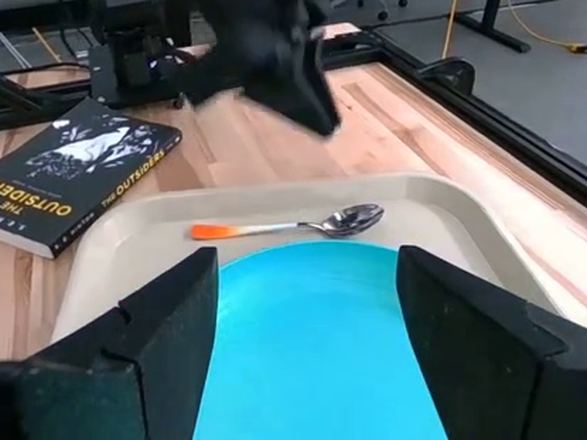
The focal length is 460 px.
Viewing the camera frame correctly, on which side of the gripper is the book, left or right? left
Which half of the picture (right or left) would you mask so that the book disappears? left
